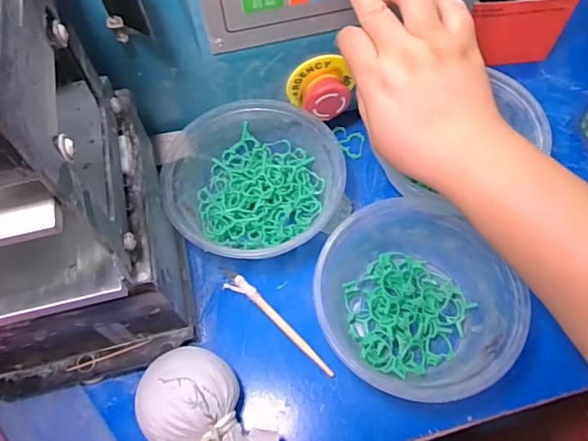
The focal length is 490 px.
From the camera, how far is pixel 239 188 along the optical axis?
40.3cm

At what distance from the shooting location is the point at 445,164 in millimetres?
281

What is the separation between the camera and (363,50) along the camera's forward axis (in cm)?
30.0

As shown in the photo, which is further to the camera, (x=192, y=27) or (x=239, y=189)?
(x=239, y=189)

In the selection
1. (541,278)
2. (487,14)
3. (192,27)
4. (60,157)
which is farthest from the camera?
(487,14)

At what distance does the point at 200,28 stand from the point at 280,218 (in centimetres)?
15.2

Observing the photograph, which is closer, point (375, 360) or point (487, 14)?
point (375, 360)

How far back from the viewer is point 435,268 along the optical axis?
381mm

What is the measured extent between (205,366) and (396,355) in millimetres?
131

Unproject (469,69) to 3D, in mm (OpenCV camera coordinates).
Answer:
(103, -89, 287)

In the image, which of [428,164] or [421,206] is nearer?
[428,164]

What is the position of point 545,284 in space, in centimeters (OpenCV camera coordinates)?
(13.7, 3.5, 26.7)

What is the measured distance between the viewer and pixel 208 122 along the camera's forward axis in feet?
1.304

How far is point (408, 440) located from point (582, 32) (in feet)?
1.396

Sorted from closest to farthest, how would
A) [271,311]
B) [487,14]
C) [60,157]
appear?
[60,157]
[271,311]
[487,14]

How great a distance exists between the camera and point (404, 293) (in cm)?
36.1

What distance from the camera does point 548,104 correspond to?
1.510 ft

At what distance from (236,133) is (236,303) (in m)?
0.144

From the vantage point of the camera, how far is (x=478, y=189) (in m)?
0.275

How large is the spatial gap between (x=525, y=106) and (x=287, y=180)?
0.200 m

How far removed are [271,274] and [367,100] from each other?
161 mm

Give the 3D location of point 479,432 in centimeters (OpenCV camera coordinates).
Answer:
(36.9, 42.2, 97.6)

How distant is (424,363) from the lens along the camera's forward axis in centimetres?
34.5
